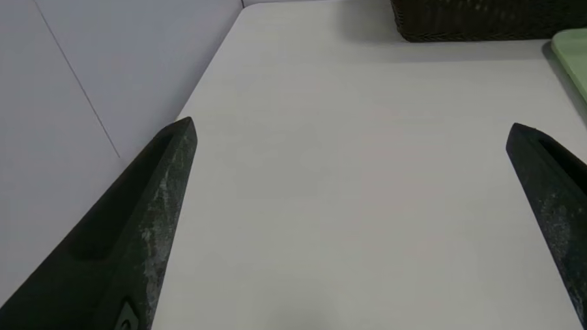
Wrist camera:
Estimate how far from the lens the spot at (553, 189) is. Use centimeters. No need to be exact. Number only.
10

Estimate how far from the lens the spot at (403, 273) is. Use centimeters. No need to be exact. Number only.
29

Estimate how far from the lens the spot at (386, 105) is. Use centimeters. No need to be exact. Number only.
44

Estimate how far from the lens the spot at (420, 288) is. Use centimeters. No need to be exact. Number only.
28

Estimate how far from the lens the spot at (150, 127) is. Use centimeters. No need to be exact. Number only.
46

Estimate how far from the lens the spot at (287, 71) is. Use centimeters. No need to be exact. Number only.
52

